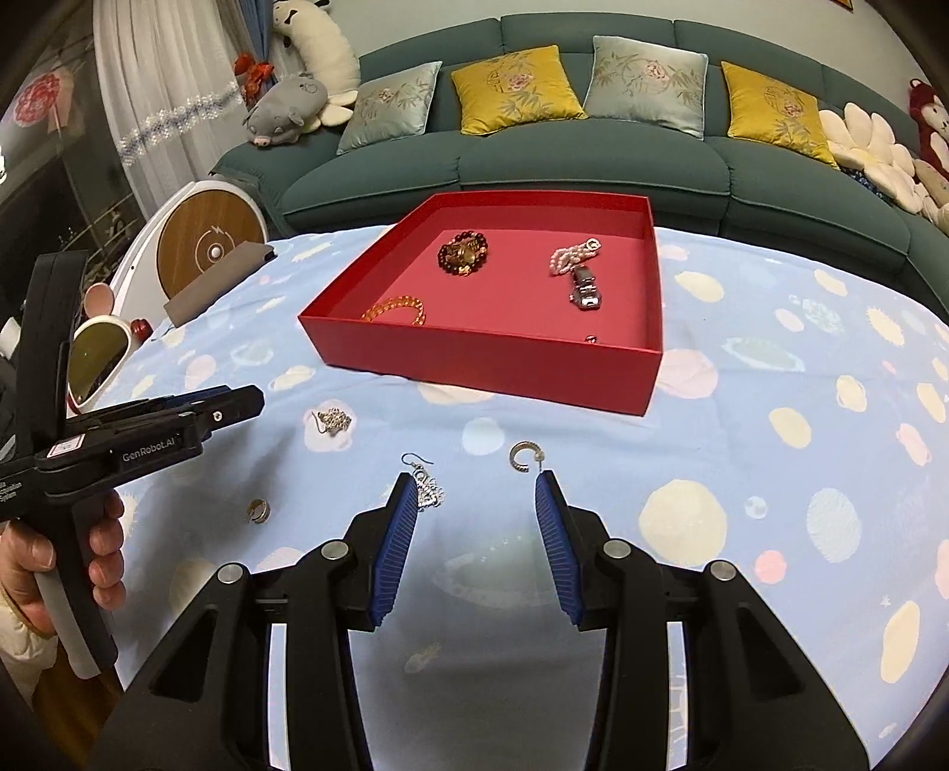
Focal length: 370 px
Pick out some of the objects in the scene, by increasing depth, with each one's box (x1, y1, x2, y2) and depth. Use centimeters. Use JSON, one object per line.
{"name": "silver dangle earring", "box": [402, 453, 445, 512], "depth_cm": 18.9}
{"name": "gold ring", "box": [247, 499, 270, 524], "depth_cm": 19.5}
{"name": "red box", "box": [300, 190, 663, 415], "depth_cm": 27.1}
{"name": "gold ring", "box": [362, 295, 426, 326], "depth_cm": 31.5}
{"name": "gold ring", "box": [438, 231, 488, 276], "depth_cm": 34.0}
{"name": "yellow pillow", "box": [451, 46, 587, 135], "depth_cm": 94.6}
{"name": "gray plush toy", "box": [243, 73, 356, 147], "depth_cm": 95.8}
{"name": "light blue pillow", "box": [337, 61, 442, 154], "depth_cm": 105.8}

